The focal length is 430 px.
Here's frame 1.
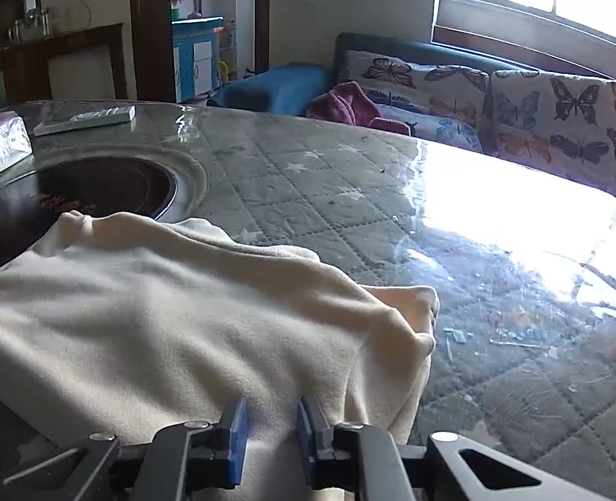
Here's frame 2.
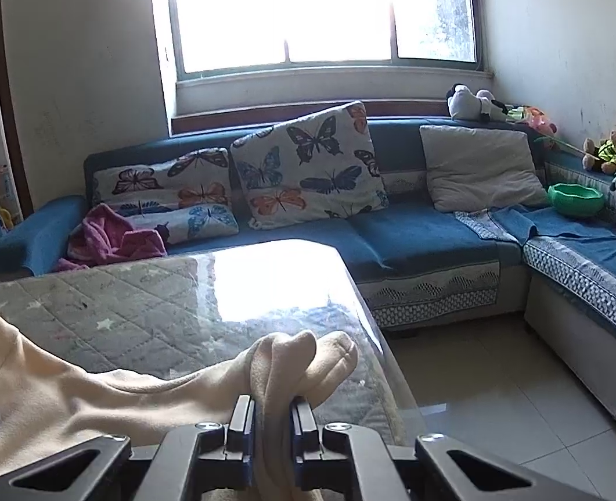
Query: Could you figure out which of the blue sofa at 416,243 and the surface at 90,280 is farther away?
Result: the blue sofa at 416,243
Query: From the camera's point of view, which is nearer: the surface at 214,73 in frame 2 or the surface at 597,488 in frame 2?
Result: the surface at 597,488 in frame 2
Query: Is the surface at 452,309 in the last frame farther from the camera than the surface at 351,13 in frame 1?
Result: no
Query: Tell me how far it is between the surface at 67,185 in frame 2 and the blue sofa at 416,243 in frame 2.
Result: 1642 millimetres
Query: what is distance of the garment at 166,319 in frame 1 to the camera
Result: 175 millimetres
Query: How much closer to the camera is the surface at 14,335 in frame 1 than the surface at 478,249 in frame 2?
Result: 1260 millimetres
